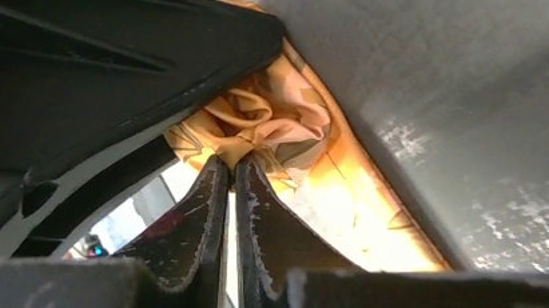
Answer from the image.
Please report the left/right offset of the fabric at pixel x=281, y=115 from the gripper. Measure in m. It comes to 0.014 m right.
How far to go forward till I'm level with the fabric? Measure in m. 0.011 m in the pointing direction.
